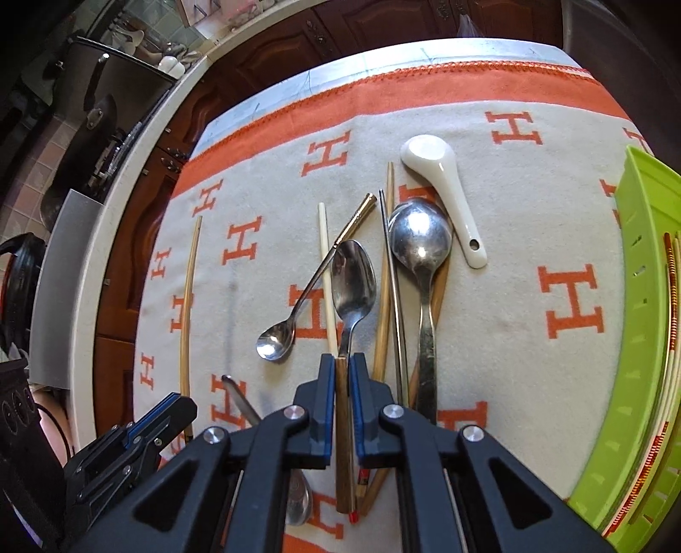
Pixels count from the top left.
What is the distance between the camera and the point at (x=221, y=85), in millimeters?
About 548 mm
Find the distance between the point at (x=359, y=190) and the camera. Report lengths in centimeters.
About 19.1 cm
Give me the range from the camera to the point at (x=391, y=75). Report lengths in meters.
About 0.216 m
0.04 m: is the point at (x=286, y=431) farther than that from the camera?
Yes
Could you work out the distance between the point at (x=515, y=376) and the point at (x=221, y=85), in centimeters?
About 93.7 cm
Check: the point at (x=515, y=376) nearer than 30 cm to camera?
Yes
